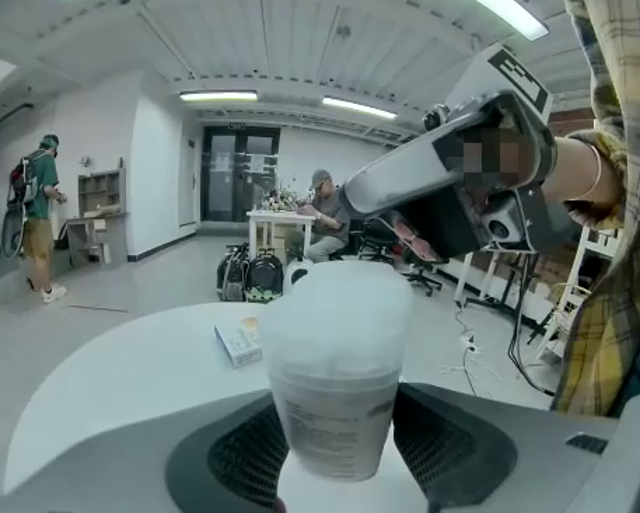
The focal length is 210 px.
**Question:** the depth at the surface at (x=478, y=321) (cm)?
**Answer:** 173.4

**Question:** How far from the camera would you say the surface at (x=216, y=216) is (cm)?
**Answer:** 483.2

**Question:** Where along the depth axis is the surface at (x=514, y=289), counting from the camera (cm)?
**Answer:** 191.8

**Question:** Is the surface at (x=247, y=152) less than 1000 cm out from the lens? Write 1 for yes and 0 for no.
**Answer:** 1

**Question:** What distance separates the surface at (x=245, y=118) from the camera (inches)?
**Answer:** 159.0

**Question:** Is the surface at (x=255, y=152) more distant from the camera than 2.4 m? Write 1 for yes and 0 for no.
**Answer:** 1

